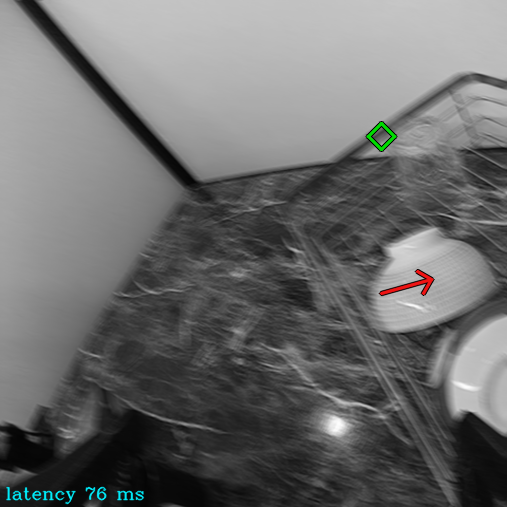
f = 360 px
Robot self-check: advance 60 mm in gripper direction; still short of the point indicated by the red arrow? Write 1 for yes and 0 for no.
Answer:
1
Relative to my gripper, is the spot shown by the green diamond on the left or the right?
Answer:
right
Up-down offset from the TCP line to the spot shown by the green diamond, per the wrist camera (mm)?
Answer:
37 mm up
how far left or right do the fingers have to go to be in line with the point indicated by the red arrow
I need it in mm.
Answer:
94 mm to the right
